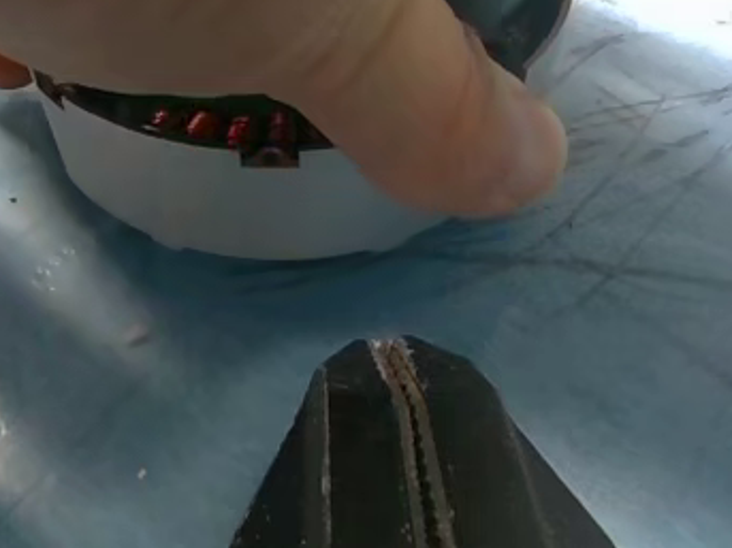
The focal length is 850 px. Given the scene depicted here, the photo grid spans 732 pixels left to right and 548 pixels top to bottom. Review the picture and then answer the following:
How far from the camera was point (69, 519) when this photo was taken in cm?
11.3

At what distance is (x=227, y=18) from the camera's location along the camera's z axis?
73 mm

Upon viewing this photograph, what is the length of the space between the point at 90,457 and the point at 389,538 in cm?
6.9

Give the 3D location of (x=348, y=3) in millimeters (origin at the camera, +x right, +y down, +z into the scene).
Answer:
(-2, -25, 78)

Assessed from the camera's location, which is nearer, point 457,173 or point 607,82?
point 457,173

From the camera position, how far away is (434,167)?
3.87 inches

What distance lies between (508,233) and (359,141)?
0.209ft

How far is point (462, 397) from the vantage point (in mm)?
81

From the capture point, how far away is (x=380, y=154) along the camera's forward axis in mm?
95

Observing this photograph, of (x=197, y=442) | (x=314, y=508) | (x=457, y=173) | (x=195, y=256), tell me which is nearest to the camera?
(x=314, y=508)

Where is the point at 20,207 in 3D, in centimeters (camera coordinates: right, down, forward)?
(-6.2, -1.2, 14.5)

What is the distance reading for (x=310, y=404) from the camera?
0.266 ft

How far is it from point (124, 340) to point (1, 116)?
60 millimetres

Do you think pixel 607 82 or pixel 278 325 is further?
pixel 607 82

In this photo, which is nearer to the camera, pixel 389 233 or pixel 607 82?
pixel 389 233

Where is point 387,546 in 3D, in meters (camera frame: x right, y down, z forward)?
(0.002, 0.020, 0.063)

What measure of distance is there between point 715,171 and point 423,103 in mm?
95

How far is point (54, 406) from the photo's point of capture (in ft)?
0.403

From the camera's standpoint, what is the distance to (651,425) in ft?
0.426

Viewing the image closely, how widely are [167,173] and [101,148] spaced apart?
0.48 inches

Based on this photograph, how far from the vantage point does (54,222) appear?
0.144 meters

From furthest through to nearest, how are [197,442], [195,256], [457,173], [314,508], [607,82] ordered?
[607,82], [195,256], [197,442], [457,173], [314,508]

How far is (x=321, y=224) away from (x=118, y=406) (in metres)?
0.041
